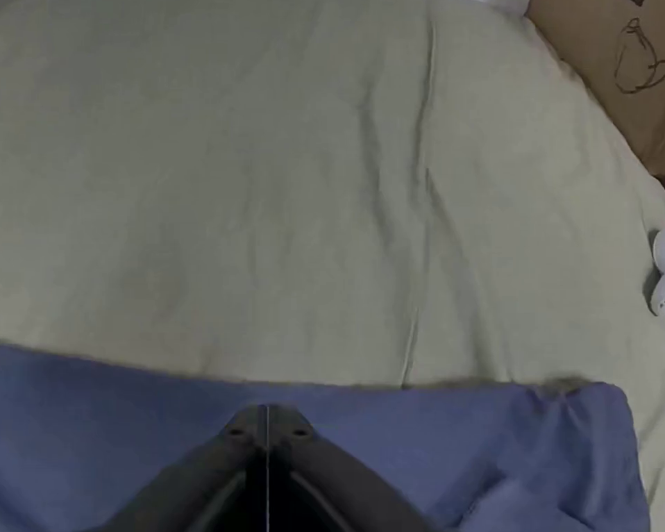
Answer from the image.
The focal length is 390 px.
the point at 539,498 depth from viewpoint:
7.9 inches
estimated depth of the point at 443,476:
8.0 inches
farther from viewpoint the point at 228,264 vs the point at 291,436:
The point at 228,264
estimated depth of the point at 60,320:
8.6 inches
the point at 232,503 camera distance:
2.5 inches
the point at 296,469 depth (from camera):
2.8 inches
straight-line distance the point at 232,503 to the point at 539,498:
9.0 inches
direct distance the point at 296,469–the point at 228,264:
8.2 inches
